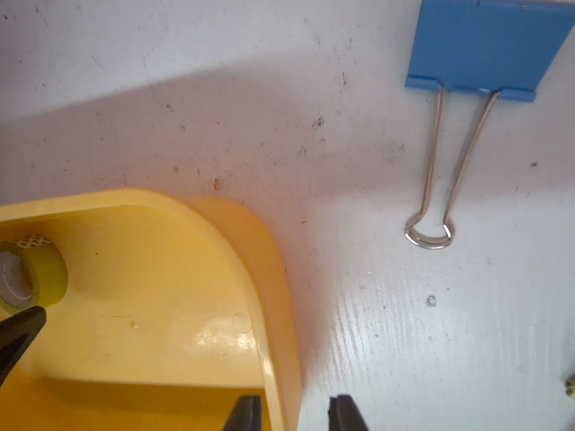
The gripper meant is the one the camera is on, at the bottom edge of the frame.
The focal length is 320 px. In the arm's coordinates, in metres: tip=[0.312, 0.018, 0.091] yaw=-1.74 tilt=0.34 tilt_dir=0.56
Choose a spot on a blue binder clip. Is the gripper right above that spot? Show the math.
Blue binder clip: pixel (495, 42)
Where the gripper would land: (340, 300)
Gap right in the image ≈ 0.058 m
Gap up in the image ≈ 0.111 m
Image right, in the arm's axes = (cos(yaw), sin(yaw)) = (cos(-1.74), sin(-1.74)) = (-0.168, -0.986)
Image up, in the arm's axes = (-sin(yaw), cos(yaw)) = (0.986, -0.168)
Move = gap right × image right + gap up × image up = 0.058 × (-0.168, -0.986) + 0.111 × (0.986, -0.168) = (0.100, -0.076) m
Target = tip + move = (0.312, 0.018) + (0.100, -0.076) = (0.412, -0.058) m
Length of the move = √(0.100² + (-0.076)²) = 0.126 m
Lined up (within 0.02 m)? 0.126 ≥ 0.02, so no
